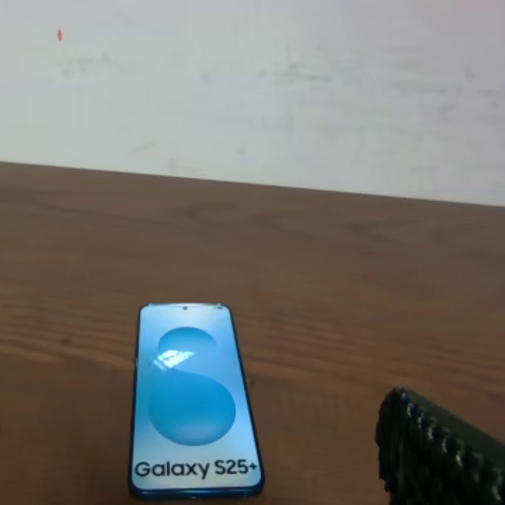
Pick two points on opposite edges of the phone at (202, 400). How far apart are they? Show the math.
Real size ≈ 7.3 cm
Edge pixels: (133, 400), (248, 400)
Apparent size = 248 − 133 = 115 px
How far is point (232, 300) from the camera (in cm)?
39.2
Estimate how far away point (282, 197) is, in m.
0.579
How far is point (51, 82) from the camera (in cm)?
55.5
